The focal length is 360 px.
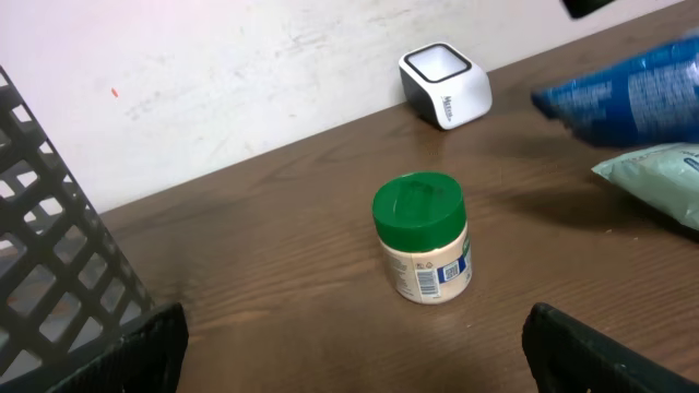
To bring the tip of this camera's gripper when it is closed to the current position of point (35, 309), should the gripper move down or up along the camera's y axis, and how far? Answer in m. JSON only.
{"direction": "down", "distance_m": 0.024}

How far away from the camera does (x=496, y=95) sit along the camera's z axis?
54.7 centimetres

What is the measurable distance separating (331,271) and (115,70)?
16.94 inches

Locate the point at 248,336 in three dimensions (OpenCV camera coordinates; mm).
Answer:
(-89, 120, 302)

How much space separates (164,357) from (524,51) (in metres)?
0.71

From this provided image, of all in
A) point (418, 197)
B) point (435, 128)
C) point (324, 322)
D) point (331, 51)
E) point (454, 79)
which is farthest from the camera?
point (331, 51)

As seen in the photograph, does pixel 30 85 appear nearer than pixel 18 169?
No

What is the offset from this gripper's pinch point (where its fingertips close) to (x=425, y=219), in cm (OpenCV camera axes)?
(5.0, -1.8, 14.1)

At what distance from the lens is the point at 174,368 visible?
94 mm

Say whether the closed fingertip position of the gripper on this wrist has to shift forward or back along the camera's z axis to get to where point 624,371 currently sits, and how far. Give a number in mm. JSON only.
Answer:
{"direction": "back", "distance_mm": 33}

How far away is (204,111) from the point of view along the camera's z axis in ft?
1.81

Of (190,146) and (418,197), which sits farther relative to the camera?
(190,146)

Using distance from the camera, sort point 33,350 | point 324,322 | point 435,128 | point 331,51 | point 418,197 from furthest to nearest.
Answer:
point 331,51 > point 435,128 > point 324,322 > point 418,197 > point 33,350

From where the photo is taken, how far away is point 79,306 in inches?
8.07

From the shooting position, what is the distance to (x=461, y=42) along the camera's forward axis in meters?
0.59

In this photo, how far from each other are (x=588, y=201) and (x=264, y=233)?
33.5 centimetres

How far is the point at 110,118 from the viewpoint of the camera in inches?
20.60

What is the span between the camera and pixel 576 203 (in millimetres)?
323

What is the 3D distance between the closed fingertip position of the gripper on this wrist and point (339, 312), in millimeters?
212

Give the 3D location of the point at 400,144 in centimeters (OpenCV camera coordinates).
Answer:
(6.8, -7.4, 50.5)

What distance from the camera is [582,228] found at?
29.8 cm

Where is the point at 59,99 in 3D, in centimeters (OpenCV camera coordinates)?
(-41.4, -13.8, 49.6)

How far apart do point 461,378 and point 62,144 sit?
616 mm

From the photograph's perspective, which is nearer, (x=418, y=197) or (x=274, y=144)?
(x=418, y=197)

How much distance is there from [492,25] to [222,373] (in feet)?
2.05

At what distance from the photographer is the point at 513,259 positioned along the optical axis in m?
0.29

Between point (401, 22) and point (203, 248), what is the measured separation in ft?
1.45
